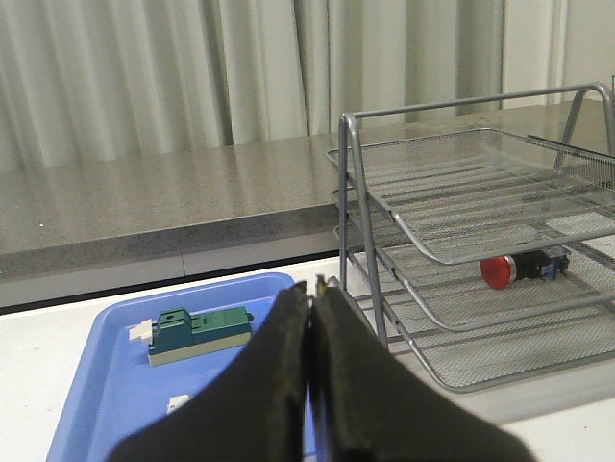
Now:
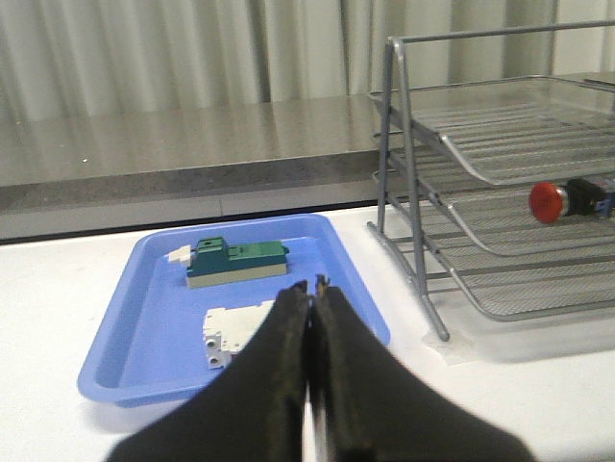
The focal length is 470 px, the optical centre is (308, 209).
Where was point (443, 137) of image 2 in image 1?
[396, 215]
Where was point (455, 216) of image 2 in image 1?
[411, 292]
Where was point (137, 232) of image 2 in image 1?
[98, 299]
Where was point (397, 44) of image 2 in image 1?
[350, 120]
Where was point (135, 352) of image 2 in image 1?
[97, 446]
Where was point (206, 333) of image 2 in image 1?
hidden
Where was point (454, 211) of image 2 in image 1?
[409, 287]
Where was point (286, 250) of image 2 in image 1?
[250, 317]
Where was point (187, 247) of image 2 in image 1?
[149, 322]
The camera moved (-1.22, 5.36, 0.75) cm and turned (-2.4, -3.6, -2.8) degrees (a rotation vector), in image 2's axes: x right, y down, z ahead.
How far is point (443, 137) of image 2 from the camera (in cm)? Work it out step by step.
In image 1: (396, 215)
Lens distortion: small
Without the rotation = (396, 215) rotated by (2.4, 3.6, 2.8) degrees = (427, 200)
Parallax in y = 200 − 137 = 63 px
Pixels from centre = 200 − 209 = -9 px
Depth = (focal length × move down − pixels from centre × move ahead) / parallax = (470 × 5.36 − (-9) × 0.75) / 63 = (2519.2 − (-6.75)) / 63 = 2525.95 / 63 = 40.1 cm
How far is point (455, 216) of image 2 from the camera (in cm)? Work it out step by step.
In image 1: (411, 292)
Lens distortion: small
Without the rotation = (411, 292) rotated by (2.4, 3.6, 2.8) degrees = (438, 279)
Parallax in y = 279 − 216 = 63 px
Pixels from centre = 279 − 209 = 70 px
Depth = (focal length × move down − pixels from centre × move ahead) / parallax = (470 × 5.36 − 70 × 0.75) / 63 = (2519.2 − 52.5) / 63 = 2466.7 / 63 = 39.2 cm
